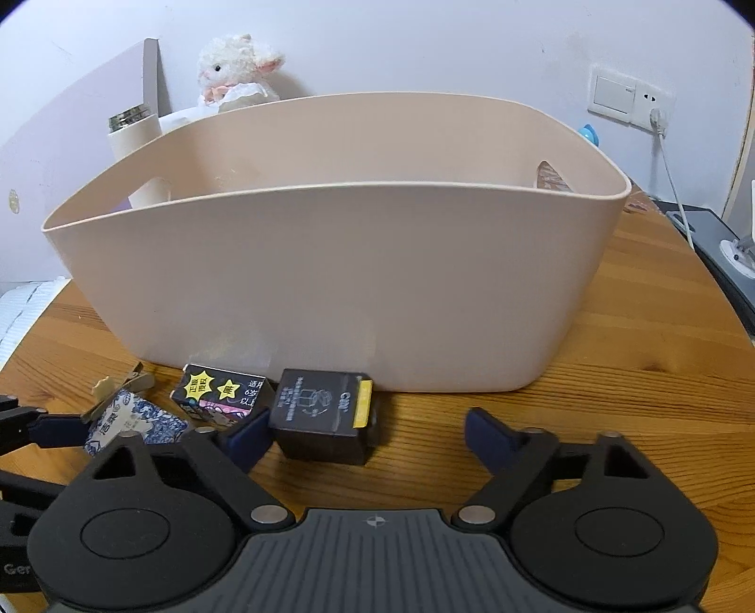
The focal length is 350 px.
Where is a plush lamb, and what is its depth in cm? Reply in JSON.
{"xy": [236, 71], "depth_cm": 39.8}
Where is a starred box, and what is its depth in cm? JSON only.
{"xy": [222, 394], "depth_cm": 16.2}
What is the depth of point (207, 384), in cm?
16.7
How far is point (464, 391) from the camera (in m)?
0.173
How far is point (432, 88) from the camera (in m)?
0.472
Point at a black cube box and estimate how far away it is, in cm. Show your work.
Pixel: (323, 415)
Endpoints: (270, 413), (371, 419)
Size in pixels = sqrt((371 - 270)^2 + (419 - 413)^2) = 101 px
Real size: about 4.3 cm
Distance = focal length * real size / size in pixels = 350 * 4.3 / 101 = 14.9 cm
